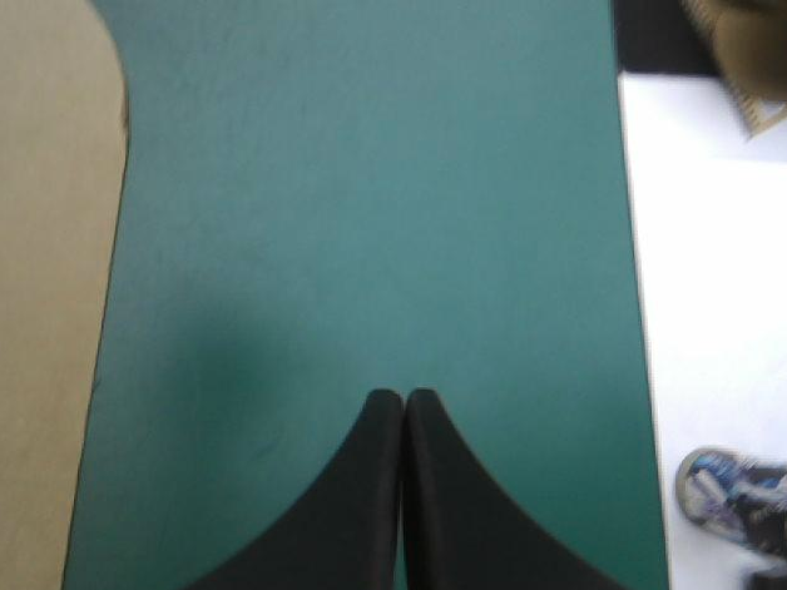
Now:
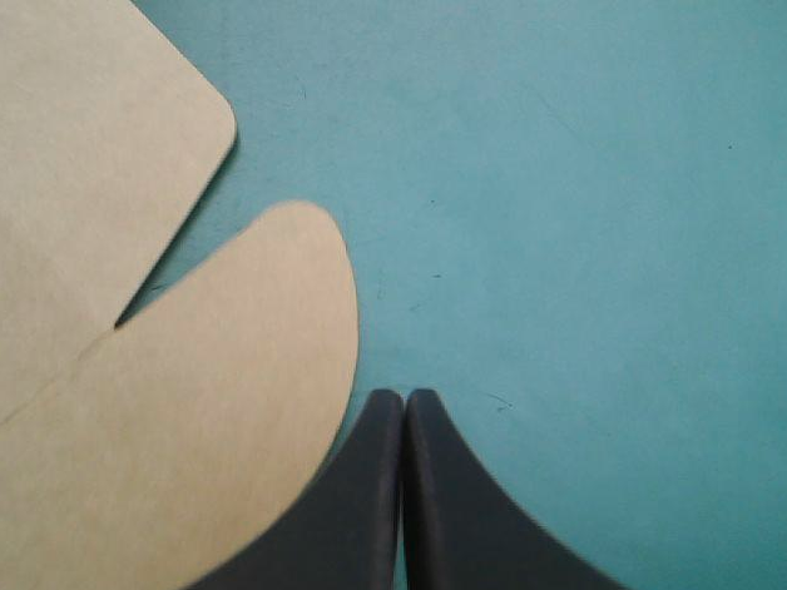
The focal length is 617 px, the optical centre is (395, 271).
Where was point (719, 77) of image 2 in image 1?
[530, 270]
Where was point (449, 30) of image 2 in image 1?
[302, 219]
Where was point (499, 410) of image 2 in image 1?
hidden
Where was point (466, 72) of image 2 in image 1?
[314, 260]
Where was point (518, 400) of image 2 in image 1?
hidden
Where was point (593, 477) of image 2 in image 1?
out of view
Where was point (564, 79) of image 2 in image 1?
[400, 269]
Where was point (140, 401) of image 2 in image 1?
out of view
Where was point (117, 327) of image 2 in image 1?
out of view
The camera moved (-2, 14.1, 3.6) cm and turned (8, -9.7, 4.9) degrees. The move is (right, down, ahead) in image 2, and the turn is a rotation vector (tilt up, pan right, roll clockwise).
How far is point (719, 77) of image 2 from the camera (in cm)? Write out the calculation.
In image 1: (530, 270)
Lens distortion: small
Without the rotation = (530, 270) rotated by (-8, 9.7, -4.9) degrees = (650, 342)
Disparity in y = 342 - 77 = 265 px
Pixels from centre = 342 - 271 = 71 px
Depth = (focal length * move down - pixels from centre * move ahead) / disparity = (617 * 14.1 - 71 * 3.6) / 265 = (8699.7 - 255.6) / 265 = 8444.1 / 265 = 31.9 cm
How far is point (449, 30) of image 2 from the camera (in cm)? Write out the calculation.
In image 1: (302, 219)
Lens distortion: small
Without the rotation = (302, 219) rotated by (-8, 9.7, -4.9) degrees = (407, 309)
Disparity in y = 309 - 30 = 279 px
Pixels from centre = 309 - 271 = 38 px
Depth = (focal length * move down - pixels from centre * move ahead) / disparity = (617 * 14.1 - 38 * 3.6) / 279 = (8699.7 - 136.8) / 279 = 8562.9 / 279 = 30.7 cm
